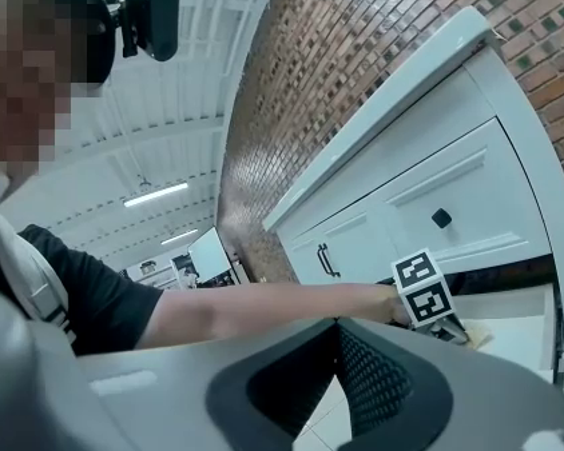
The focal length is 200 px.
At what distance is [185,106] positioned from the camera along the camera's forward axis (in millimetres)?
2457

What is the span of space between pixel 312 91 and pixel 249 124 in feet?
3.840

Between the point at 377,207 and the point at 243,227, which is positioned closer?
the point at 377,207

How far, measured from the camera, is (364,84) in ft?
2.521

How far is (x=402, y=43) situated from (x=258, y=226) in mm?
2617

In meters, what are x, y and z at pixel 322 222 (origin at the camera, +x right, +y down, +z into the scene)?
(0.128, -0.010, 0.631)

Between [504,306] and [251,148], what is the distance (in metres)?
2.376

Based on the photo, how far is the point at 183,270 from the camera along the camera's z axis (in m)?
5.043

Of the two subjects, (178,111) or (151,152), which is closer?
(178,111)

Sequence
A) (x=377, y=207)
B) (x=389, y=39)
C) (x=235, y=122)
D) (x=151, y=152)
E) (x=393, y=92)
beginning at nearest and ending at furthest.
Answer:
(x=393, y=92) < (x=377, y=207) < (x=389, y=39) < (x=235, y=122) < (x=151, y=152)

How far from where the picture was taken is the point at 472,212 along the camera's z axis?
0.231 m

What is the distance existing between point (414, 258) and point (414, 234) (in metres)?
0.121

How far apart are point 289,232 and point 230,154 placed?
255.1 centimetres

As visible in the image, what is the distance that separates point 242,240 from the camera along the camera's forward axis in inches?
163.22

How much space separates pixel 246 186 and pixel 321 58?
203.5 cm

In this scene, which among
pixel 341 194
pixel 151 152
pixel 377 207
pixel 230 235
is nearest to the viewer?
pixel 377 207

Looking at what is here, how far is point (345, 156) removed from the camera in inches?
16.68

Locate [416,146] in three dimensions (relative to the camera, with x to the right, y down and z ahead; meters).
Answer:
(0.228, -0.142, 0.285)

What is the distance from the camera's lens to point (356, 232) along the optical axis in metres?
0.505

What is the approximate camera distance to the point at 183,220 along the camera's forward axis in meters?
4.958

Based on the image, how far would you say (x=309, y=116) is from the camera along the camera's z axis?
1.205 metres

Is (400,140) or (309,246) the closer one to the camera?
(400,140)

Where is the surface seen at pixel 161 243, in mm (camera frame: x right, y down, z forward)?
(-3180, 468, 5188)
